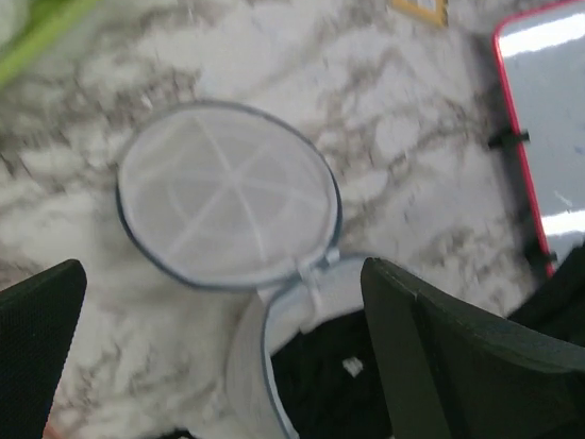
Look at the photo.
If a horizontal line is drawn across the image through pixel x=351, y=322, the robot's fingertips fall above it.
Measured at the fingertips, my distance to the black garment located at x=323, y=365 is 23.3 centimetres.
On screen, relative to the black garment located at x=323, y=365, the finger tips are higher.
